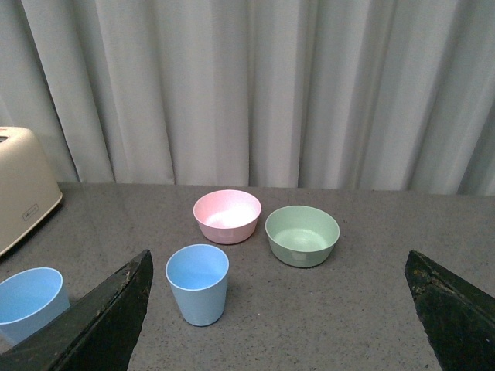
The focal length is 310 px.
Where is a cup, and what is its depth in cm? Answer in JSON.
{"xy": [196, 270], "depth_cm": 41.4}
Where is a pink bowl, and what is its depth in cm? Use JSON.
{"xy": [227, 212], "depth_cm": 60.0}
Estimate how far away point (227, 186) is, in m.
0.711
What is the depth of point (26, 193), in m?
0.536
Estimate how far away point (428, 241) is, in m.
0.536
